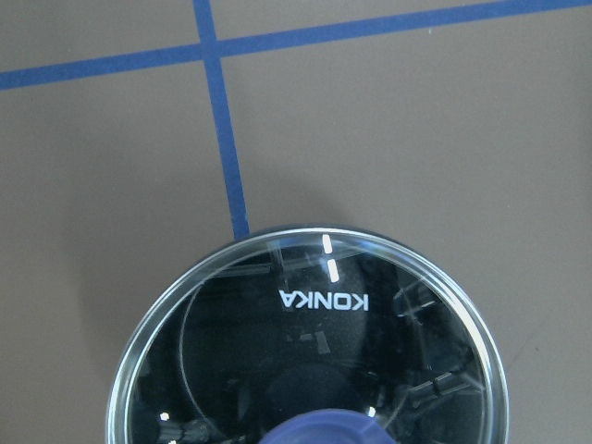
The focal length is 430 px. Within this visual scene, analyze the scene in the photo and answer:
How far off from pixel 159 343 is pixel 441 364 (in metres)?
0.150

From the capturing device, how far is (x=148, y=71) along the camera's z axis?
0.846 ft

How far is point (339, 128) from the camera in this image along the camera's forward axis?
10.58 inches

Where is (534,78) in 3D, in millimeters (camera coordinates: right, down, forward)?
(153, -93, 274)

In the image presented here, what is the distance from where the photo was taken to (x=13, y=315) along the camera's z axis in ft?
0.866

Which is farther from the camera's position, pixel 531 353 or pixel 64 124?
pixel 531 353

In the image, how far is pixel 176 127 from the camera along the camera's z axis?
0.859 ft

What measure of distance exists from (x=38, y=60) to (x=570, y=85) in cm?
33.1

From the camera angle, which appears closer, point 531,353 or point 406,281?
point 406,281

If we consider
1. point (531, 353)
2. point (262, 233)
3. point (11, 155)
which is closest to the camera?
point (262, 233)

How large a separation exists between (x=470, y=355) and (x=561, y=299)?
108mm

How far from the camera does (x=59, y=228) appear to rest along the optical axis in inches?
10.30

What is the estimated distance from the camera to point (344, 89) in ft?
0.876

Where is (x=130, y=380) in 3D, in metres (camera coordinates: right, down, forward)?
(-0.082, 0.078, 0.213)

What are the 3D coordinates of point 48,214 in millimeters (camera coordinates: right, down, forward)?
(-150, -6, 261)

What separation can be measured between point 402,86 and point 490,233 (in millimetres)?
111

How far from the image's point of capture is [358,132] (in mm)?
270

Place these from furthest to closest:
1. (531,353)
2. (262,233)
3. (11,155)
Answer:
(531,353), (11,155), (262,233)

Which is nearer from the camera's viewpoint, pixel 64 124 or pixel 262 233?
pixel 262 233

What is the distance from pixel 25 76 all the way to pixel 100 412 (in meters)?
0.211

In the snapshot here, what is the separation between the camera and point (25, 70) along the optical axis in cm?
25.3

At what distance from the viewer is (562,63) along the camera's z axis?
0.902 ft

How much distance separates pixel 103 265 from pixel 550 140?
296 mm
